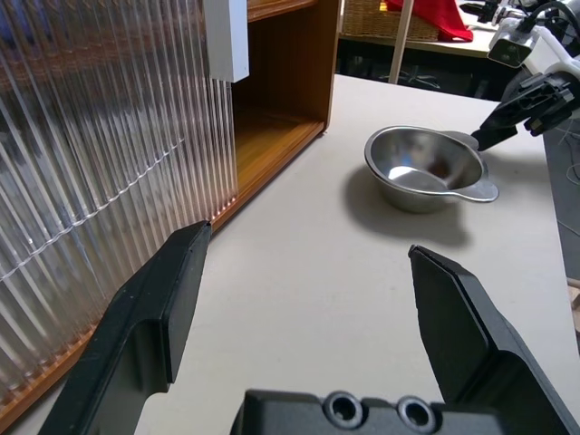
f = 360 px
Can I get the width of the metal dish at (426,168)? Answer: My estimate is 10.3 centimeters.
